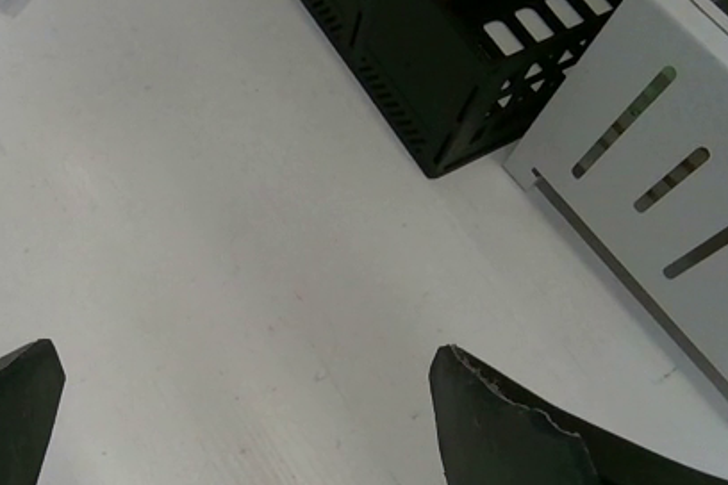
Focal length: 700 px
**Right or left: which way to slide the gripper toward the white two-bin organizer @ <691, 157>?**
right

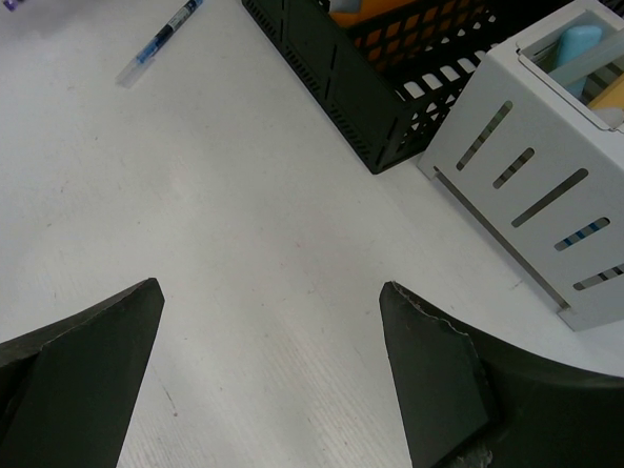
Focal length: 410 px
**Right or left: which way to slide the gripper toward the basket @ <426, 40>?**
right

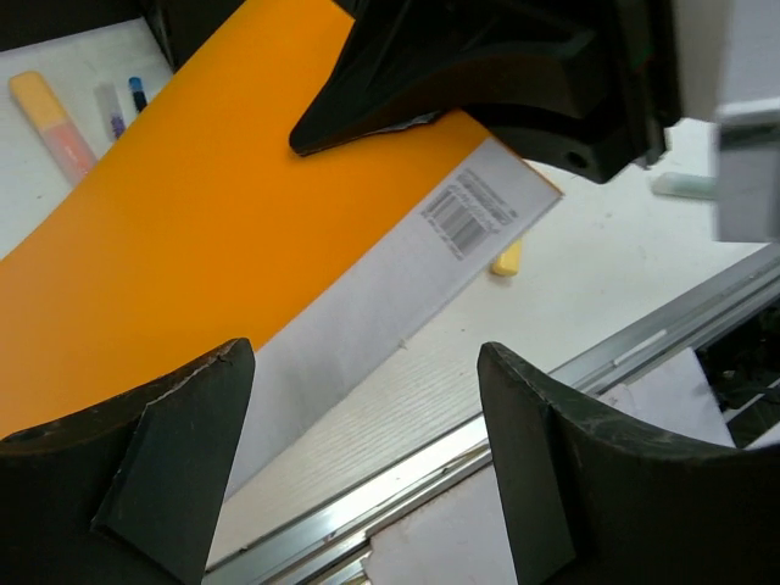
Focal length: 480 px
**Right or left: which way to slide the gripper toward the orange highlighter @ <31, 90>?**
left

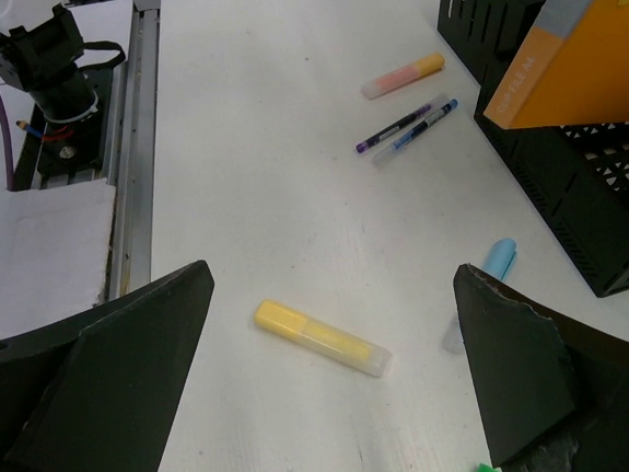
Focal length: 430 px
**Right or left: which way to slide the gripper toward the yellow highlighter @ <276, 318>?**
left

